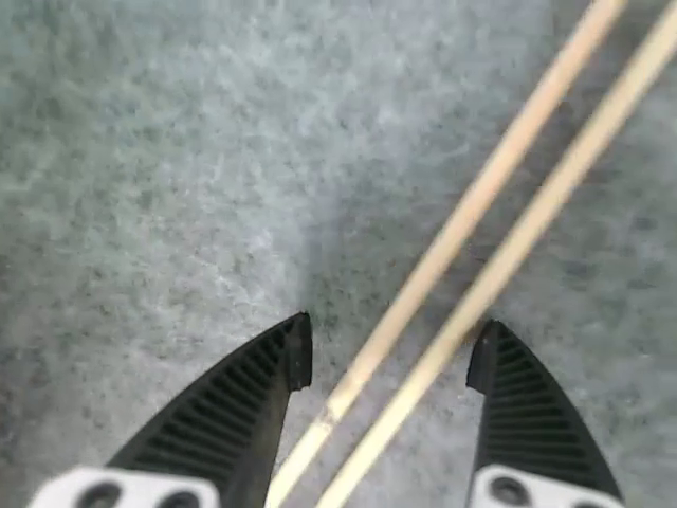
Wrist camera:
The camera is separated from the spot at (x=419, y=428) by 13.2 centimeters.
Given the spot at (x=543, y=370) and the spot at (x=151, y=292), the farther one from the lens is the spot at (x=151, y=292).
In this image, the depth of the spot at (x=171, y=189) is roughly 12.5 centimeters.
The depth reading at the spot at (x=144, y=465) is 8.0 centimeters.
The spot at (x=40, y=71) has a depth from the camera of 12.4 centimeters.
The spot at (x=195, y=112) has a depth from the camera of 12.1 centimeters.
